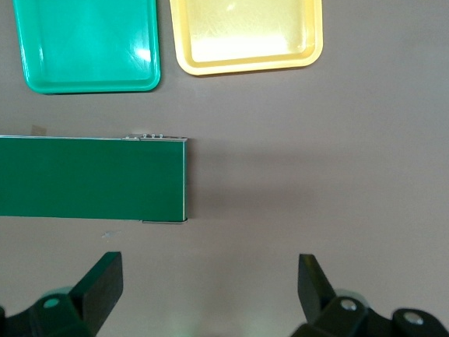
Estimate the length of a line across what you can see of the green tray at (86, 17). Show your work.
Actual span ≈ 24.9 cm
Edges: (17, 29), (157, 24)
Apparent span = √((157 − 17)² + (29 − 24)²) = 140 px
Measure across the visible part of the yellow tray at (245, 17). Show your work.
Actual span ≈ 26.5 cm
Edges: (173, 19), (321, 14)
Apparent span = √((321 − 173)² + (19 − 14)²) = 148 px
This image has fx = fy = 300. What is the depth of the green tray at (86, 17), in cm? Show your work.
Depth = focal length × actual span ÷ apparent span = 300 × 24.9 ÷ 140 = 53.4 cm
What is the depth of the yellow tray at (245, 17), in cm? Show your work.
Depth = focal length × actual span ÷ apparent span = 300 × 26.5 ÷ 148 = 53.7 cm
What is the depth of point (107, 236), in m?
0.635
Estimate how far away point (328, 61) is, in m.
0.567
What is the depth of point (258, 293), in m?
0.658
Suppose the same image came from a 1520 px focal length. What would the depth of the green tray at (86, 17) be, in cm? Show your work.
Depth = focal length × actual span ÷ apparent span = 1520 × 24.9 ÷ 140 = 270.3 cm
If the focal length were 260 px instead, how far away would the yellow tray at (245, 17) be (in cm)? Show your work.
Depth = focal length × actual span ÷ apparent span = 260 × 26.5 ÷ 148 = 46.6 cm
